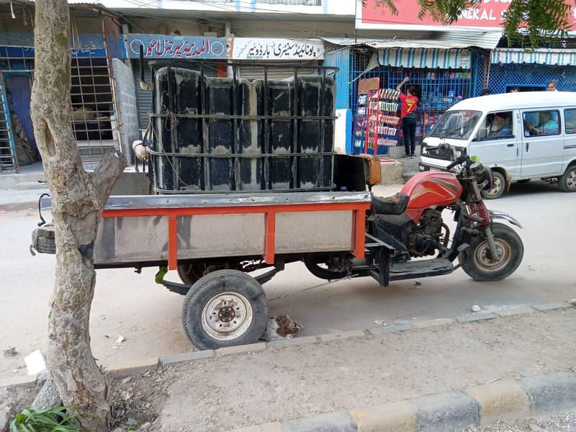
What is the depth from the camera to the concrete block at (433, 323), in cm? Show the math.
Edges: (412, 325), (454, 320)
Actual size parallel to the image plane ≈ 33.6 cm
Size in the image = sqrt((454 - 412)^2 + (325 - 320)^2) = 42 px
Focal length ≈ 470 px
Depth = focal length * actual size / size in the image = 470 * 33.6 / 42 = 376.0 cm
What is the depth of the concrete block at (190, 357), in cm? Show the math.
Edges: (160, 361), (214, 352)
Actual size parallel to the image plane ≈ 37.3 cm
Size in the image = sqrt((214 - 160)^2 + (361 - 352)^2) = 55 px
Depth = focal length * actual size / size in the image = 470 * 37.3 / 55 = 318.7 cm
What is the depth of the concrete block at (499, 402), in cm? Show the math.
Edges: (479, 406), (527, 395)
Actual size parallel to the image plane ≈ 29.5 cm
Size in the image = sqrt((527 - 479)^2 + (406 - 395)^2) = 49 px
Depth = focal length * actual size / size in the image = 470 * 29.5 / 49 = 283.0 cm
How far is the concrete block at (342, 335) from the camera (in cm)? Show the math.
Edges: (318, 339), (364, 332)
Actual size parallel to the image plane ≈ 34.7 cm
Size in the image = sqrt((364 - 318)^2 + (339 - 332)^2) = 47 px
Depth = focal length * actual size / size in the image = 470 * 34.7 / 47 = 347.0 cm
